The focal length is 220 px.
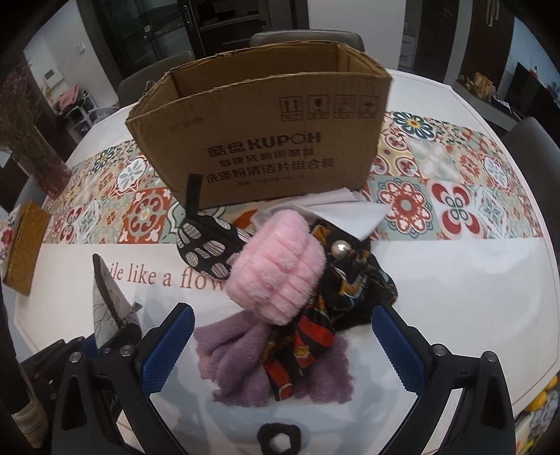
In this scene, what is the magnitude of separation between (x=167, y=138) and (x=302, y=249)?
0.496ft

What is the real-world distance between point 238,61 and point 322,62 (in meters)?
0.111

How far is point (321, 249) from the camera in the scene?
17.3 centimetres

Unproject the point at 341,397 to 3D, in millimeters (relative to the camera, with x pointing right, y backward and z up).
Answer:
(54, -158, -146)

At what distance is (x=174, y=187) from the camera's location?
0.217 metres

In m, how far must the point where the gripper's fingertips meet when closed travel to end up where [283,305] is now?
0.018

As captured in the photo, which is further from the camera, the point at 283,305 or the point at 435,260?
the point at 435,260

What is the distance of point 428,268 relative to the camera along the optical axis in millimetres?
205

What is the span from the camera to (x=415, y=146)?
289 millimetres

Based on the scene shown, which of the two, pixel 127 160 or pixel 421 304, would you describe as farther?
pixel 127 160

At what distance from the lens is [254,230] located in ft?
0.812

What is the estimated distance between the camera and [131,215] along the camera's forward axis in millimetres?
284

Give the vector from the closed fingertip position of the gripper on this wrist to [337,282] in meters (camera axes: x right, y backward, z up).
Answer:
(0.037, -0.015, 0.008)

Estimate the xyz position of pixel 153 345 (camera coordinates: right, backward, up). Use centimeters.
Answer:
(-5.3, -6.9, -4.3)

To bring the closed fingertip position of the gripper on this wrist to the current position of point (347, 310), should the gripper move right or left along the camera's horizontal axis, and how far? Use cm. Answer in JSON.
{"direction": "right", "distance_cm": 4.6}

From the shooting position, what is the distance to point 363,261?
0.164 m

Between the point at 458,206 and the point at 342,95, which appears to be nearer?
the point at 342,95

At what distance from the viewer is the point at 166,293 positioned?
0.733ft

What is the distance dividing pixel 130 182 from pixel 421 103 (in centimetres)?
66.3

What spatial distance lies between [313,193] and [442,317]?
0.698ft

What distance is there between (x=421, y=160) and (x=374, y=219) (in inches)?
7.65

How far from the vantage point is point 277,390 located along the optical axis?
0.515 ft

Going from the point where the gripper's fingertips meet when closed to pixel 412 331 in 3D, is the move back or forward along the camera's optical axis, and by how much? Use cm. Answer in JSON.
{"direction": "back", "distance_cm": 5.1}

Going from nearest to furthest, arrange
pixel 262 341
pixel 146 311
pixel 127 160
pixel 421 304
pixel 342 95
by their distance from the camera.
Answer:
pixel 342 95 < pixel 262 341 < pixel 421 304 < pixel 146 311 < pixel 127 160

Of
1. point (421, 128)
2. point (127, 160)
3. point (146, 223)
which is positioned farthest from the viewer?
point (127, 160)

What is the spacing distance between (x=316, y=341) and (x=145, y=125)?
8.73 inches

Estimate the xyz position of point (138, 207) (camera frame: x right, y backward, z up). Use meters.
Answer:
(-0.234, -0.290, 0.054)
